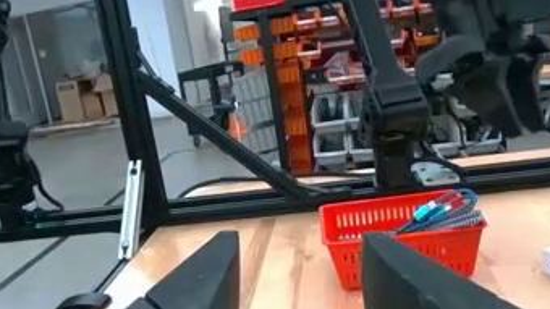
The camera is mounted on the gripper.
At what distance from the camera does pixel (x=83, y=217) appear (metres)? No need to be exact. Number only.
0.8
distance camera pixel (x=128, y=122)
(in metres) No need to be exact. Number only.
0.7
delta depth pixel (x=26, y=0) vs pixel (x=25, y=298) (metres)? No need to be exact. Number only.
2.3
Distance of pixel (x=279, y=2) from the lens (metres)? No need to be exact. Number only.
2.5
